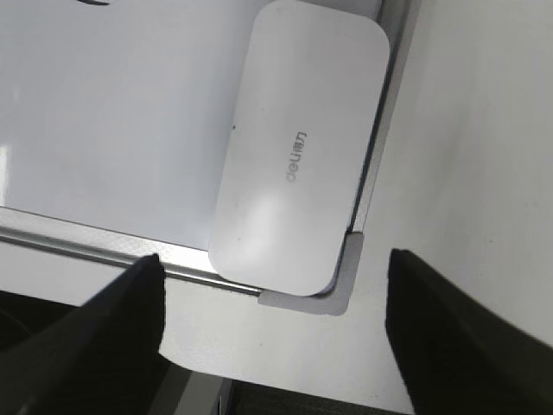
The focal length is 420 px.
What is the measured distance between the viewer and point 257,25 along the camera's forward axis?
0.20m

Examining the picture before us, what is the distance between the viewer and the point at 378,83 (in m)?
0.20

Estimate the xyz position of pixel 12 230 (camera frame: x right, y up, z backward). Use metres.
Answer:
(-0.151, -0.022, -0.243)

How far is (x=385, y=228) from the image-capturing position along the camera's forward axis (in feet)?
0.79

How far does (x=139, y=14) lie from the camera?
222 mm

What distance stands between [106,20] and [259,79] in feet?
0.30

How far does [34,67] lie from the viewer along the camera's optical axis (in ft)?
0.74

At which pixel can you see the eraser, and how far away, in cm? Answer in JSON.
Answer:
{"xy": [298, 147], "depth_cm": 20.1}

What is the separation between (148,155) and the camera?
233 mm

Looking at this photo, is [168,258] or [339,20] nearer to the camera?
[339,20]

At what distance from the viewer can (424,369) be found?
0.319 feet

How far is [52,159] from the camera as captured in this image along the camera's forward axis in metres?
0.23

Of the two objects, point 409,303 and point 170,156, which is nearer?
point 409,303

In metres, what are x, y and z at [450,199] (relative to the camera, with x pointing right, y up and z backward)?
(0.096, -0.004, -0.238)

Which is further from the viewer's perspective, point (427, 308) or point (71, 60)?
point (71, 60)

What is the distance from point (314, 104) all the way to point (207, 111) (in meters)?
0.06

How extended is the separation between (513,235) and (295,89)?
150 mm

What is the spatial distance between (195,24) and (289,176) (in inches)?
3.75
